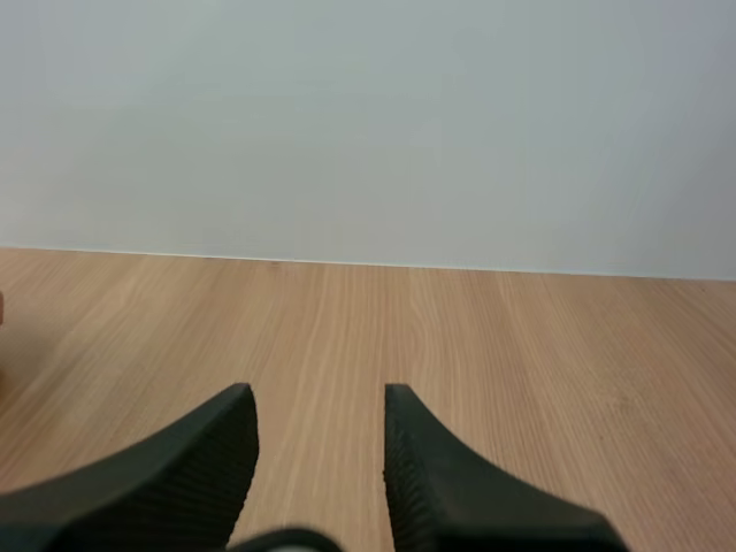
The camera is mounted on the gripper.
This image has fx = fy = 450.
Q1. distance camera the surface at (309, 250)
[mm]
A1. 439 mm.

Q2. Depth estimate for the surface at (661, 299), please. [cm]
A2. 40.3 cm.

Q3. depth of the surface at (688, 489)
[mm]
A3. 246 mm.

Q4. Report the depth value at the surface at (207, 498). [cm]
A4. 8.5 cm.

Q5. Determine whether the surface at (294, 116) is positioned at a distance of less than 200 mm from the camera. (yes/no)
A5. No.

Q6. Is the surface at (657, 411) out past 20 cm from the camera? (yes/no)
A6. Yes.

